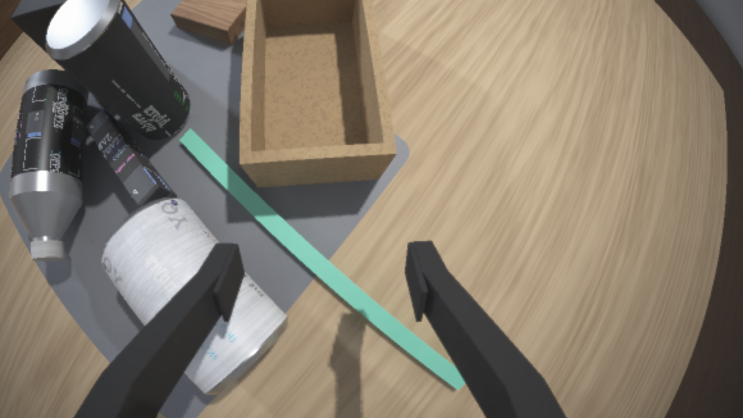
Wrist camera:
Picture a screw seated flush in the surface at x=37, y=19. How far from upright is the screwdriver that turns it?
~90°
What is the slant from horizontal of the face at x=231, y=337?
~21°
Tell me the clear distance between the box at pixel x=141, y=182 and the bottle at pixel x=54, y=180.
~0.010 metres
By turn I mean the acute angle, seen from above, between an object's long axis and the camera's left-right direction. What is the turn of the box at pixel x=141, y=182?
~42°
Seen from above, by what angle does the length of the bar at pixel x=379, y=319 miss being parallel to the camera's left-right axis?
~41°
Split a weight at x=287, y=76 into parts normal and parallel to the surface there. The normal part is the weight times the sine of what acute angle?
~90°
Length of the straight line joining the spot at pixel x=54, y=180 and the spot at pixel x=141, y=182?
~0.076 metres
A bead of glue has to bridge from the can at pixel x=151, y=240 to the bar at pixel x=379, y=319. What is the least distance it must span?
~0.032 metres
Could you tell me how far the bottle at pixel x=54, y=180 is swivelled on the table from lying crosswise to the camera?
~78°
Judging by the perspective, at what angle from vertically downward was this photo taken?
~13°
